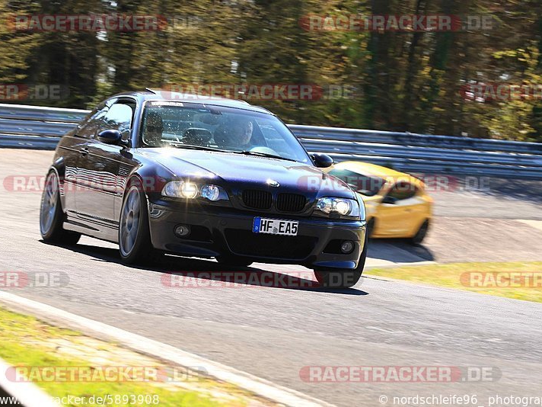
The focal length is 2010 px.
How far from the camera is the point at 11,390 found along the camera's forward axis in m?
6.51

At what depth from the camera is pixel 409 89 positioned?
58.5 meters

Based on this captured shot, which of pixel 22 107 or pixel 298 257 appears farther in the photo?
pixel 22 107

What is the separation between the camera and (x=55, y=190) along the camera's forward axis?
21.0 metres

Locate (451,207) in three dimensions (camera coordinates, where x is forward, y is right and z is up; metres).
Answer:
(41.34, 3.71, -0.09)

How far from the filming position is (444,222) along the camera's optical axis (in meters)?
38.1

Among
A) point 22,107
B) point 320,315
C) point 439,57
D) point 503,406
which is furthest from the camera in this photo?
point 439,57

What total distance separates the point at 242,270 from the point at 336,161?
2455cm

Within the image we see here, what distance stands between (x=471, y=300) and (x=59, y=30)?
39291 millimetres

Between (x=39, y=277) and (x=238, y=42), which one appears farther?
(x=238, y=42)

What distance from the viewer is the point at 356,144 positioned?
1740 inches

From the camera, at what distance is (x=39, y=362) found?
8.42 metres

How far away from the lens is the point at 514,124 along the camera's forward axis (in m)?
62.0

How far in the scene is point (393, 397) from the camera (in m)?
9.07

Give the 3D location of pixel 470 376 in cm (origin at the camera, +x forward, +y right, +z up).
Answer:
(1030, 102, -88)

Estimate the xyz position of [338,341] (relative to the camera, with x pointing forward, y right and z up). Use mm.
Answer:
(11760, 393, -807)

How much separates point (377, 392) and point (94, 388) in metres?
1.89

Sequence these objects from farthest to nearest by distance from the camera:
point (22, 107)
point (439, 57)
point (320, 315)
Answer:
point (439, 57), point (22, 107), point (320, 315)

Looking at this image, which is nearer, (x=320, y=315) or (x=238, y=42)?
(x=320, y=315)

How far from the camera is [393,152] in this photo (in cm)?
4545

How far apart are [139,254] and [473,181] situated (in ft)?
101

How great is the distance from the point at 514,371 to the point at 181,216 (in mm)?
5554

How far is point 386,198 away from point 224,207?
17.8 metres
